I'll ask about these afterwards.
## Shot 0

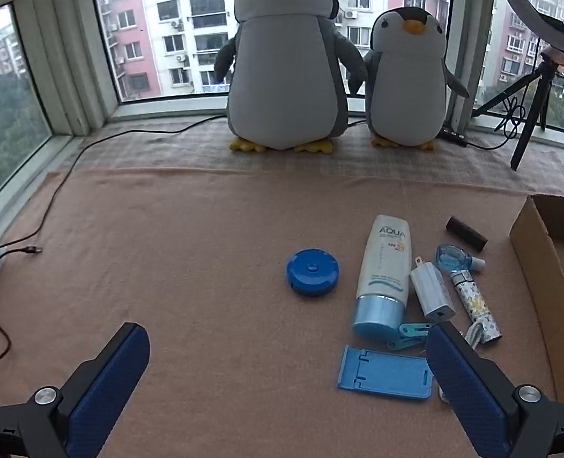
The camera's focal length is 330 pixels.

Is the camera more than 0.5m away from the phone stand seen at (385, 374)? no
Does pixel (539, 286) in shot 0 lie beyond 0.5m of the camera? no
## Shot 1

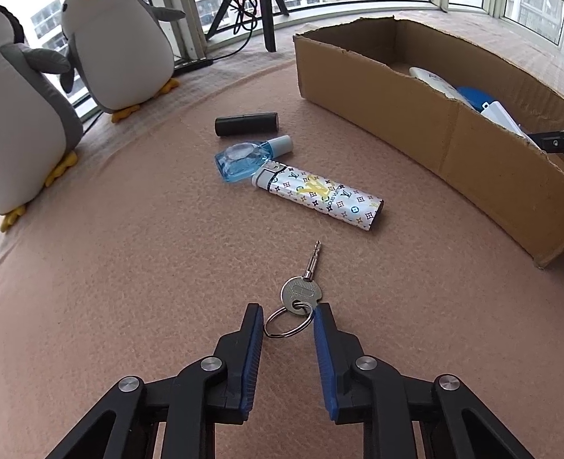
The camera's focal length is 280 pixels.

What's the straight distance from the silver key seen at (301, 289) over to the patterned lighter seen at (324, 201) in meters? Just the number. 0.052
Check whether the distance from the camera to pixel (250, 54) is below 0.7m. yes
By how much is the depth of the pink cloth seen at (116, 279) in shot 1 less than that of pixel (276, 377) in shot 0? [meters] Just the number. 0.091
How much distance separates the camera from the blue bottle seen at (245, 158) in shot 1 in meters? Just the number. 0.178
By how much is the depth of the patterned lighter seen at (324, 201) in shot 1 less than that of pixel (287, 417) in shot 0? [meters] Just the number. 0.068
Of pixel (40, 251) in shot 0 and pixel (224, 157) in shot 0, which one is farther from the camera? pixel (224, 157) in shot 0
